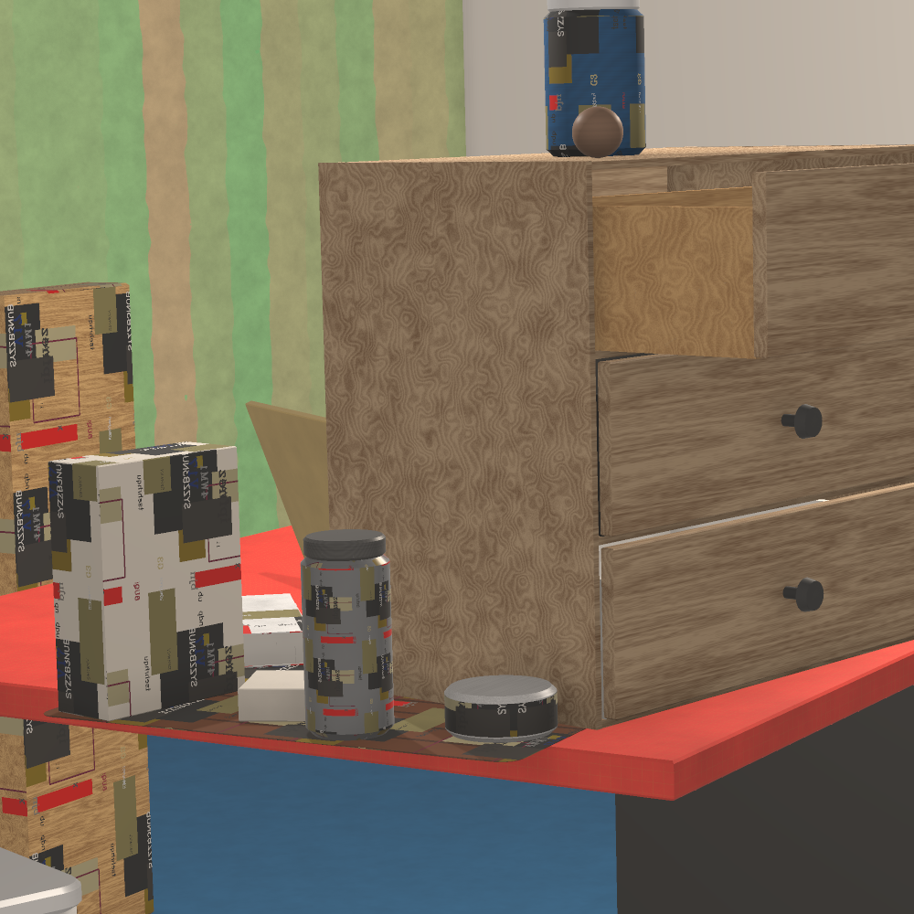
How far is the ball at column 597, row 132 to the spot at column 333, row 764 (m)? 3.69 meters
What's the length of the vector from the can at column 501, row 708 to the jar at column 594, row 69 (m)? 0.52 meters
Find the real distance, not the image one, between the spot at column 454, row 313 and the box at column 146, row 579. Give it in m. 0.32 meters
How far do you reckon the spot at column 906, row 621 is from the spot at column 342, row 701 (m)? 0.56 meters
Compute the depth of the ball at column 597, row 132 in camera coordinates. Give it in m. 2.13 meters
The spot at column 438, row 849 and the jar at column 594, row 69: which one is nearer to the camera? the jar at column 594, row 69
